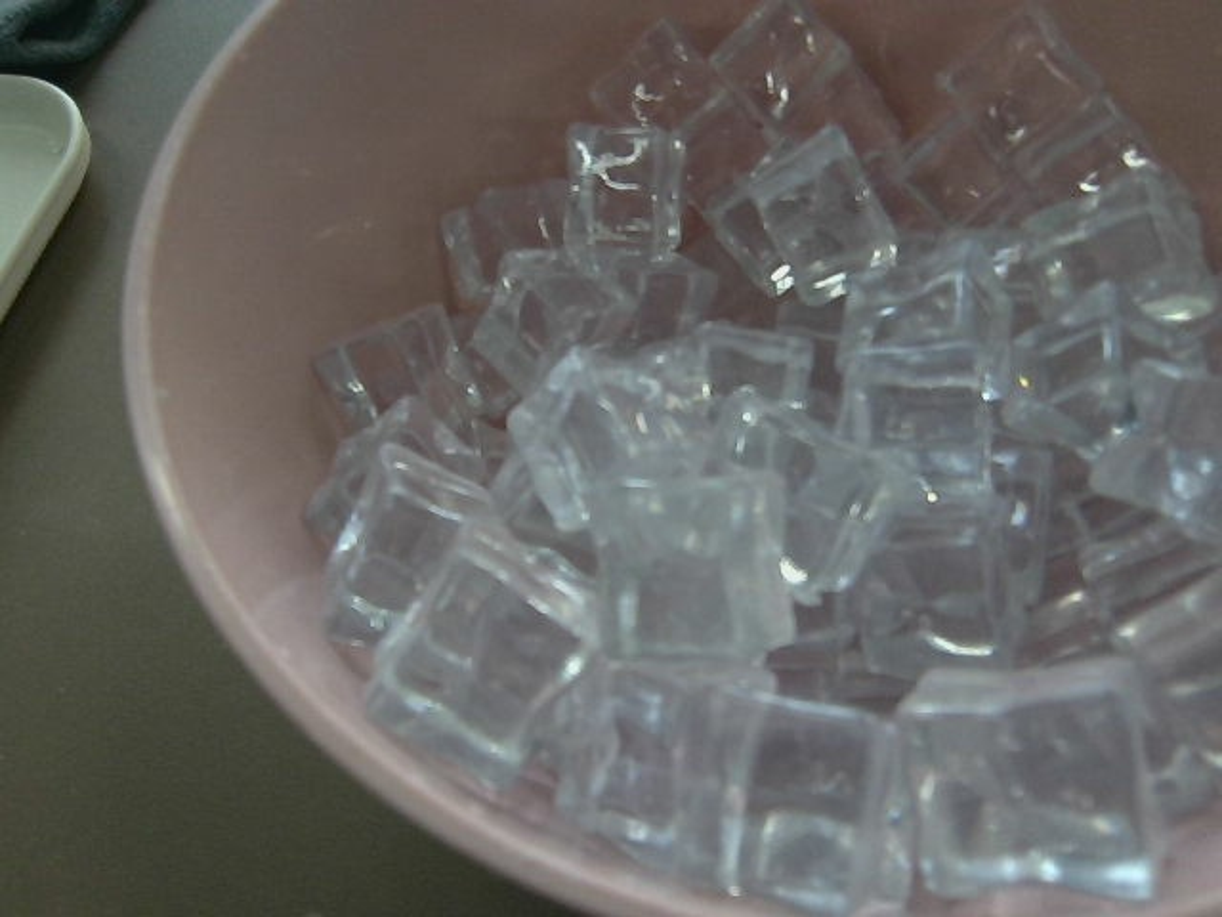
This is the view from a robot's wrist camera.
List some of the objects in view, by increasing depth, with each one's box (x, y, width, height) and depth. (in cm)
clear ice cube: [897, 657, 268, 243]; 9.8 cm
clear ice cube: [367, 523, 227, 266]; 11.5 cm
clear ice cube: [588, 472, 206, 191]; 12.1 cm
clear ice cube: [327, 443, 166, 203]; 13.0 cm
clear ice cube: [838, 493, 185, 185]; 14.2 cm
pink plastic bowl: [124, 0, 1098, 917]; 15.8 cm
clear ice cube: [313, 304, 166, 126]; 17.3 cm
clear ice cube: [472, 250, 164, 145]; 17.7 cm
clear ice cube: [939, 2, 163, 155]; 18.2 cm
clear ice cube: [748, 126, 149, 180]; 18.2 cm
clear ice cube: [563, 124, 122, 138]; 19.0 cm
clear ice cube: [441, 180, 128, 126]; 19.1 cm
clear ice cube: [710, 0, 142, 136]; 19.4 cm
white tray: [0, 75, 90, 244]; 27.1 cm

